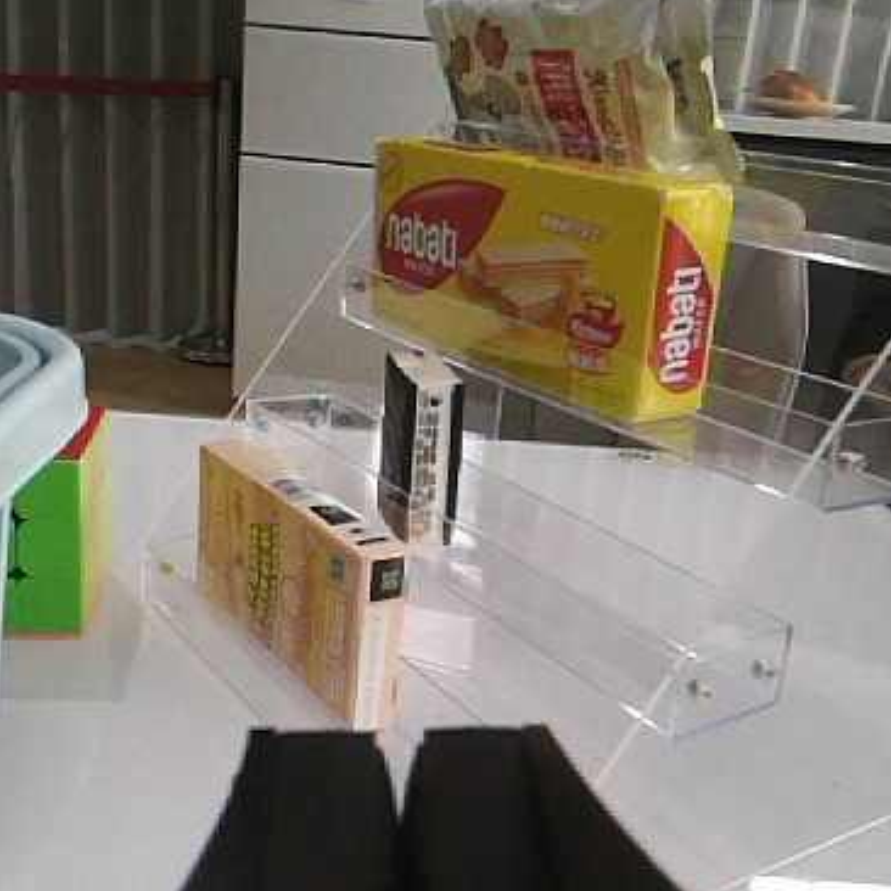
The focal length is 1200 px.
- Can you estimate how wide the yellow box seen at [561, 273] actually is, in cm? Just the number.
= 9.1
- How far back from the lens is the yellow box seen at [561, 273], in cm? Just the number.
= 48.6
